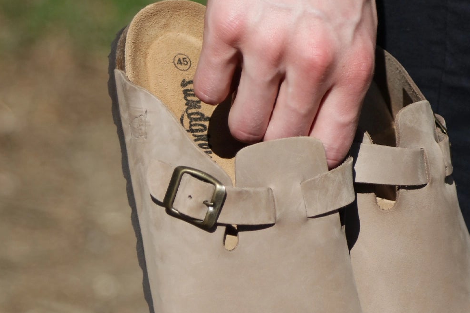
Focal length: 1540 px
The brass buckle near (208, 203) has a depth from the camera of eighty-three centimetres.
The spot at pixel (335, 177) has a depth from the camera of eighty-three centimetres.
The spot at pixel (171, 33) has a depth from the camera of ninety-six centimetres.
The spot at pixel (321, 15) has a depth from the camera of seventy-eight centimetres.
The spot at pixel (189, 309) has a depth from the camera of eighty-three centimetres.
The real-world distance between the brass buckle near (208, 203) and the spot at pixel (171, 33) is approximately seventeen centimetres.
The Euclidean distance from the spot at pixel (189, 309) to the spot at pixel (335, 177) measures eleven centimetres.
